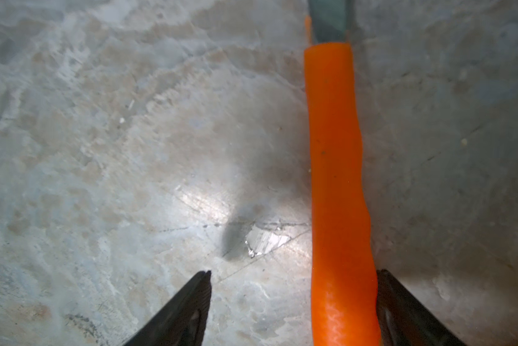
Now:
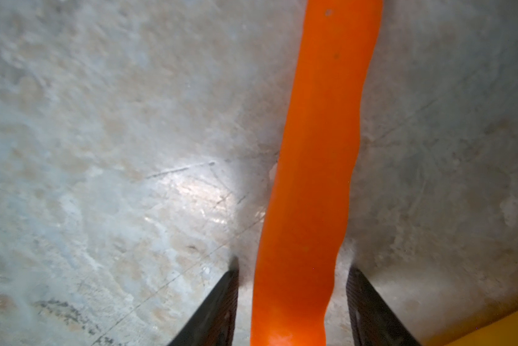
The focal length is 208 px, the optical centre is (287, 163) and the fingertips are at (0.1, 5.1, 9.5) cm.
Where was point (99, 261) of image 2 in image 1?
[117, 288]
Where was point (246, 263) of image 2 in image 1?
[227, 304]
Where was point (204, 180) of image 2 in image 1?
[199, 237]
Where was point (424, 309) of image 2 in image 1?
out of view
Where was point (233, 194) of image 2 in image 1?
[219, 249]
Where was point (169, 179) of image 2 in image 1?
[174, 234]
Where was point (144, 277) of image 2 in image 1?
[148, 305]
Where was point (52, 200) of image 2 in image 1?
[93, 240]
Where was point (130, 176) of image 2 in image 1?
[147, 229]
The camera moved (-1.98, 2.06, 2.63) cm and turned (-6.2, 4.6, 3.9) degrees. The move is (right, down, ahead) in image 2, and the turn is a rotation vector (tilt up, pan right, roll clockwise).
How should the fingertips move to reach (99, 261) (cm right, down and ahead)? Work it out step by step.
Match in image 1: (117, 288)
Lens distortion: small, but non-square pixels can throw off triangulation
Depth ≈ 9.3 cm
Right of the camera ≈ -8.5 cm
Down from the camera ≈ 4.1 cm
From the fingertips = (right, down, depth) - fingertips = (-8.5, 4.1, 9.3) - (0.1, 5.1, 9.5) = (-8.6, -1.0, -0.2) cm
If I closed now, would that point be between the fingertips? no
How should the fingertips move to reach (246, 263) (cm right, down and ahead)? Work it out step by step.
Match in image 1: (227, 304)
Lens distortion: small
With the camera's turn undone = (227, 304) rotated by (6.2, -4.6, -3.9) degrees = (222, 280)
Parallax in x = 222 - 246 = -24 px
Pixels from centre = 222 - 287 = -65 px
Depth = (focal length × move right - pixels from centre × move ahead) / parallax = (208 × (-1.98) - (-65) × 2.63) / (-24) = (-411.84 - (-170.95)) / (-24) = -240.89 / (-24) = 10.0 cm
Right of the camera ≈ -2.0 cm
Down from the camera ≈ 4.5 cm
From the fingertips = (right, down, depth) - fingertips = (-2.0, 4.5, 10.0) - (0.1, 5.1, 9.5) = (-2.1, -0.6, 0.5) cm
If I closed now, would that point be between the fingertips? maybe
